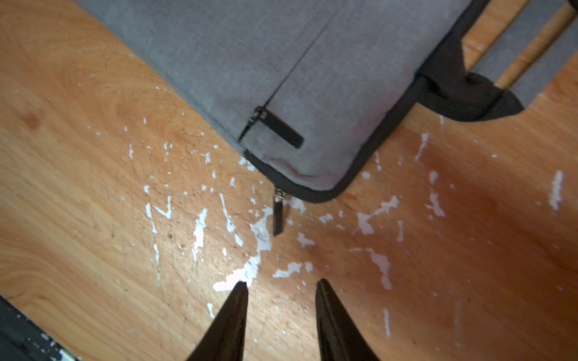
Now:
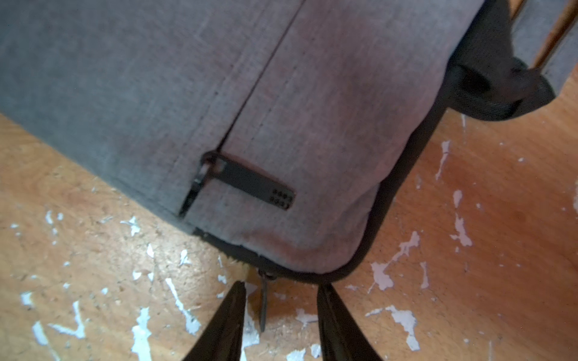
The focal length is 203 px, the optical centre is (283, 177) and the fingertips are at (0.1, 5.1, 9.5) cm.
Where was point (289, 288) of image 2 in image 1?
[295, 217]
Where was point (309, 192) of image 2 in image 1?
[312, 140]
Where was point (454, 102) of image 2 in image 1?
[430, 104]
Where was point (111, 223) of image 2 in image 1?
[196, 154]
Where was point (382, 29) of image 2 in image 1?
[363, 50]
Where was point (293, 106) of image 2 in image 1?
[307, 89]
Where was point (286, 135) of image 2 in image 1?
[301, 104]
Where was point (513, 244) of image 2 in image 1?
[484, 223]
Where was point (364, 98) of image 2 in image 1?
[350, 87]
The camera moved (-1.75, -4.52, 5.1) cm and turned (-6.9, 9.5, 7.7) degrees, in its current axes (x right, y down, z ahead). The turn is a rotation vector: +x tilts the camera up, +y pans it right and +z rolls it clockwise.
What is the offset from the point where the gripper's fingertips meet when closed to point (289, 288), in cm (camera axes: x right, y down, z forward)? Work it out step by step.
Match in image 1: (295, 217)
Lens distortion: small
With the camera's turn undone = (295, 217) rotated by (6.9, -9.5, -7.7) degrees = (265, 192)
Disparity in y = 192 − 288 = -96 px
Pixels from centre = 192 − 177 = 15 px
Depth = (focal length × move down − pixels from centre × move ahead) ÷ disparity = (203 × (-4.52) − 15 × 5.1) ÷ (-96) = (-917.56 − 76.5) ÷ (-96) = -994.06 ÷ (-96) = 10.4 cm
Right of the camera ≈ 0.3 cm
Down from the camera ≈ 5.3 cm
Offset = (right, down, depth) − fingertips = (0.3, 5.3, 10.4) − (0.1, 5.1, 9.5) = (0.2, 0.2, 0.9) cm
If I closed now, would that point be between the fingertips? maybe
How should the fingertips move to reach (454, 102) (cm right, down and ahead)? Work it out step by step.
Match in image 1: (430, 104)
Lens distortion: small
With the camera's turn undone = (430, 104) rotated by (6.9, -9.5, -7.7) degrees = (378, 67)
Disparity in x = 378 − 454 = -76 px
Pixels from centre = 378 − 283 = 95 px
Depth = (focal length × move right − pixels from centre × move ahead) ÷ disparity = (203 × (-1.75) − 95 × 5.1) ÷ (-76) = (-355.25 − 484.5) ÷ (-76) = -839.75 ÷ (-76) = 11.0 cm
Right of the camera ≈ 9.3 cm
Down from the camera ≈ -3.8 cm
Offset = (right, down, depth) − fingertips = (9.3, -3.8, 11.0) − (0.1, 5.1, 9.5) = (9.2, -8.9, 1.5) cm
If I closed now, would that point be between the fingertips? no
